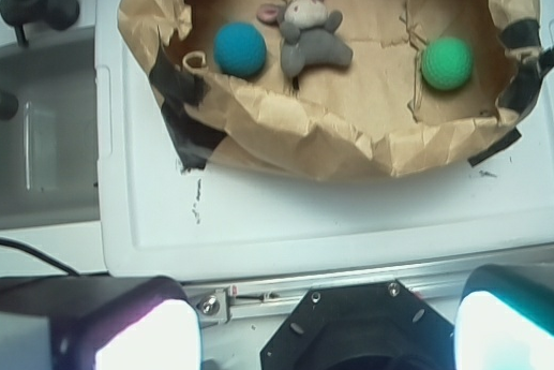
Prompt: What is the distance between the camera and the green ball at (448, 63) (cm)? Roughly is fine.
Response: Around 26 centimetres.

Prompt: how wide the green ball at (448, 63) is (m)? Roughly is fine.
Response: About 0.04 metres, judging by the image.

